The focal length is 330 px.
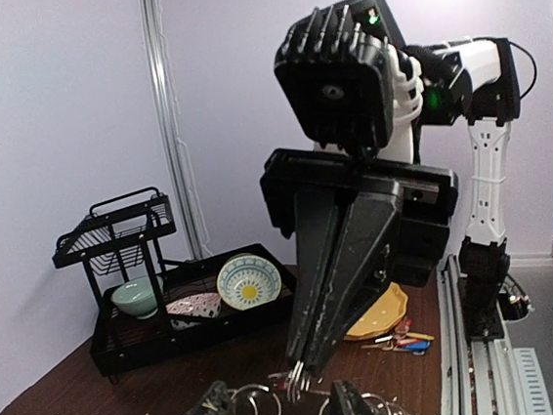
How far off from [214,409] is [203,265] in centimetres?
73.0

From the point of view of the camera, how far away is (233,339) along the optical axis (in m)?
0.570

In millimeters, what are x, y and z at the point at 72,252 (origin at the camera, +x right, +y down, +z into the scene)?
(-303, 63, 421)

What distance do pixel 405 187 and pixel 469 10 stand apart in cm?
65.8

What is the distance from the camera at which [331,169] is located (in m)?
0.157

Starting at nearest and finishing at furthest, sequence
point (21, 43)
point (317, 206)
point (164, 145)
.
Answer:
point (317, 206) → point (21, 43) → point (164, 145)

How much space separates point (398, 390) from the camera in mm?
392

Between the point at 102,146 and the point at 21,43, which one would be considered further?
the point at 102,146

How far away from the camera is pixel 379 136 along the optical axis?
11.5 centimetres

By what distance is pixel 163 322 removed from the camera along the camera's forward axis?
49.1cm

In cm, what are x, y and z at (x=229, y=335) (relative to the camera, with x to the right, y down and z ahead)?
(-8.2, 21.9, 53.2)

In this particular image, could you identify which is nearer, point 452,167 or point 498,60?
point 498,60

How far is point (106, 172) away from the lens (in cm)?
71.9

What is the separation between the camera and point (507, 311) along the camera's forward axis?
480 millimetres

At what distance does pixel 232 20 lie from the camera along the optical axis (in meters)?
0.743

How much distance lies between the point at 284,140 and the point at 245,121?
0.116 metres

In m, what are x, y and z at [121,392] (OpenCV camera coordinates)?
(-0.265, 0.309, 0.454)

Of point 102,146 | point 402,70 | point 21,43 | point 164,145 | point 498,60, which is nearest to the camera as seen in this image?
point 402,70

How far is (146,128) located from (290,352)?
0.863m

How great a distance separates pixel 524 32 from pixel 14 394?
1265 mm

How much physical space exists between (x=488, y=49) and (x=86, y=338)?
2.971ft

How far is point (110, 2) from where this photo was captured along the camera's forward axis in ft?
2.275

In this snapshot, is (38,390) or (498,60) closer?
(498,60)
